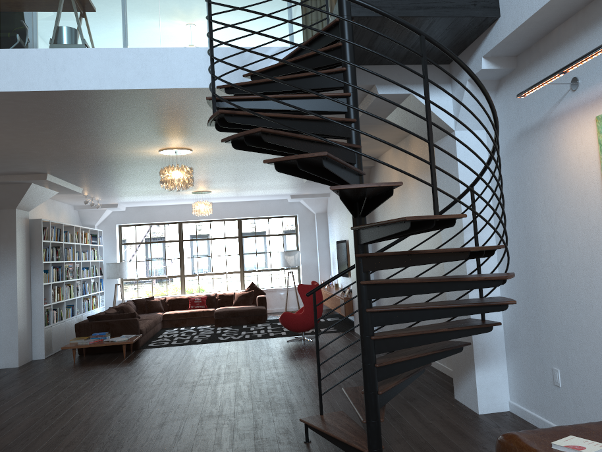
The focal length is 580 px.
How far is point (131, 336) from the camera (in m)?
10.070
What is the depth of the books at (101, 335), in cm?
1008.0
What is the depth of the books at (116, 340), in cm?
972.4
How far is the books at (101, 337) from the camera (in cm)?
1007.4
